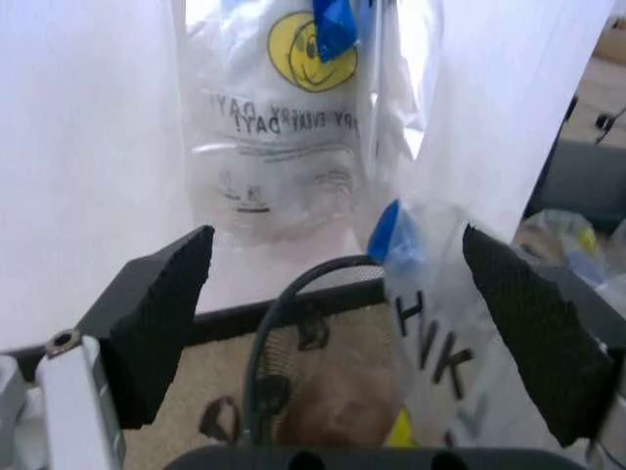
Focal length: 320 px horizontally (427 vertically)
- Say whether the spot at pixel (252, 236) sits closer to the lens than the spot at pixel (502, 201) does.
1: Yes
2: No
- 1
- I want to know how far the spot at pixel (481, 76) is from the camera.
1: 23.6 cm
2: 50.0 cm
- 2
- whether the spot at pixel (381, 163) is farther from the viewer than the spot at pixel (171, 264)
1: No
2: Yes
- 2
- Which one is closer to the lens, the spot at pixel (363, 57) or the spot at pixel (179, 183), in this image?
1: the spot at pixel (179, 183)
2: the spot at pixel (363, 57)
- 2
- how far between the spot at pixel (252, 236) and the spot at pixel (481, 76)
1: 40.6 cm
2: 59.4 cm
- 1
